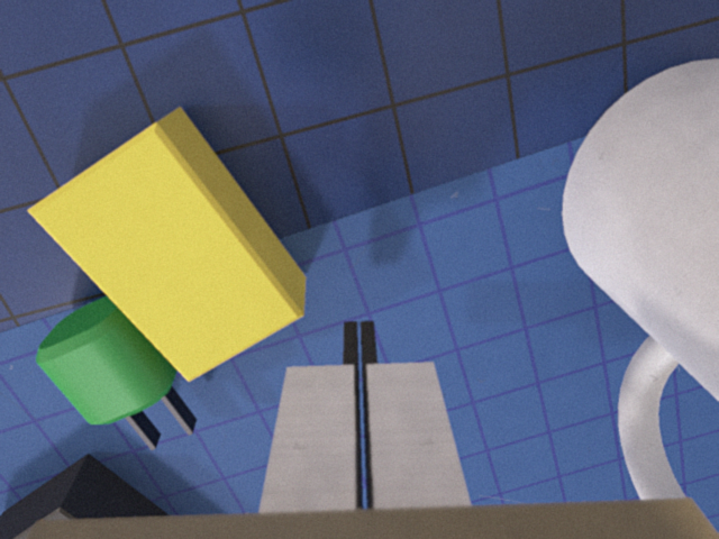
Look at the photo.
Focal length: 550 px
Q1. Tell which is farther away: the charger located at (111,370) or the point at (472,502). Answer in a sentence.
A1. Comparing how far the charger located at (111,370) and the point at (472,502) are from the camera, the farther is the point at (472,502).

Q2. How distant is the charger located at (111,370) from the block located at (178,246)? Answer in millimeters. Reply in plain English.
A2. Straight-line distance, the block located at (178,246) to the charger located at (111,370): 39mm.

Q3. What depth does the camera see the block located at (178,246) at? Answer in millimeters. Answer in a sentence.
A3. The block located at (178,246) has a depth from the camera of 128mm.

Q4. Depth reading at the point at (215,3)? Answer in millimeters. Answer in a sentence.
A4. The distance between the lens and the point at (215,3) is 130mm.

Q5. How distant is the point at (494,322) from the point at (460,167)? Answer in millimeters. Answer in a sentence.
A5. Going straight from the point at (460,167) to the point at (494,322) covers 52mm.

